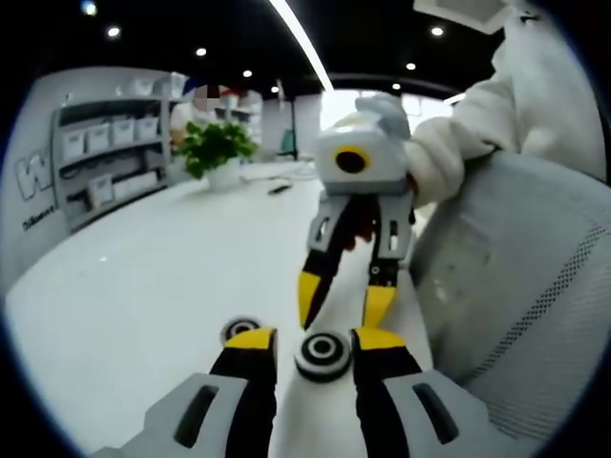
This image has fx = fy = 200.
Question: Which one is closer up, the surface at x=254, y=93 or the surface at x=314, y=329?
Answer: Looks like the surface at x=314, y=329.

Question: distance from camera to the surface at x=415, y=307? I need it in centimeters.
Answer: About 18.3 cm.

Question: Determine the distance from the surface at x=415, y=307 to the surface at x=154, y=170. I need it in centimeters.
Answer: Best guess: 312.0 cm.

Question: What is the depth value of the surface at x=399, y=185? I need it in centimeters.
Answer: The surface at x=399, y=185 sits about 15.1 cm away.

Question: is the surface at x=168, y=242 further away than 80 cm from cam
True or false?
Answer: False.

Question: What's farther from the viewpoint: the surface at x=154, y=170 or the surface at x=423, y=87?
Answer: The surface at x=423, y=87 is more distant.

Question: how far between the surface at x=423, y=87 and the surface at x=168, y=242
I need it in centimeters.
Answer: Best guess: 562.6 cm.

